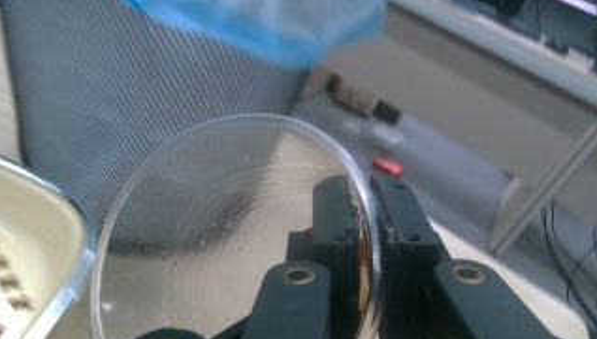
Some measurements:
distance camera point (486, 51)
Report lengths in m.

Somewhere near 1.36 m.

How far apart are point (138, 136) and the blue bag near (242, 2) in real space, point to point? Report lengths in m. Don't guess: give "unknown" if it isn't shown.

Just about 0.10 m.

